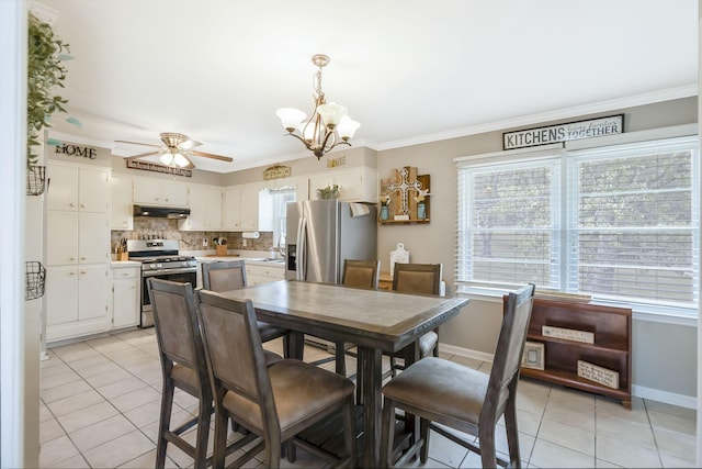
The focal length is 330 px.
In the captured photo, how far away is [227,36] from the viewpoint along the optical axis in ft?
6.61

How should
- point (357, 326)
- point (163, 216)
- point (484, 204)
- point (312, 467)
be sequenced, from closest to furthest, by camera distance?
point (357, 326)
point (312, 467)
point (484, 204)
point (163, 216)

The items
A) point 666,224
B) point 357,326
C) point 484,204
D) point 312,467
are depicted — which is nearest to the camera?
point 357,326

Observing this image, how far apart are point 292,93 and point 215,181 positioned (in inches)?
144

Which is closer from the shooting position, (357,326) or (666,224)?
(357,326)

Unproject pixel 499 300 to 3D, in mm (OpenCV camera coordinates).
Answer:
(1547, 685, 3482)

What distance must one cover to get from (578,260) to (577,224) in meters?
0.34

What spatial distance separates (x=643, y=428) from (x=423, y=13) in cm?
302

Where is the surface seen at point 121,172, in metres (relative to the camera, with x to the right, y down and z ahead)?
(-3.26, -0.87, 4.74)

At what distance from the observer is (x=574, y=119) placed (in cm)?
310

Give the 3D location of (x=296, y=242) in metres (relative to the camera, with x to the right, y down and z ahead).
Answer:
(-0.68, 0.10, 4.18)

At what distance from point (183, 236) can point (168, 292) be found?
172 inches

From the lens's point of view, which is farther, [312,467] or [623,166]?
[623,166]

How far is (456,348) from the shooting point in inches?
147

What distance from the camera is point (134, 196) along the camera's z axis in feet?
15.8

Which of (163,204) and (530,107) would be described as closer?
(530,107)

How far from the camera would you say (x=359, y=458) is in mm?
1904

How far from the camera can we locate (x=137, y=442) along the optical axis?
2.15 metres

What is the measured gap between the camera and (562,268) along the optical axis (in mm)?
3180

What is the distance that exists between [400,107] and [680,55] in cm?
193

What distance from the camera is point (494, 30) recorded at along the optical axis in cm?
195

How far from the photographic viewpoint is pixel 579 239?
3094 mm

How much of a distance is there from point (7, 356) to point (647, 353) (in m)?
3.94
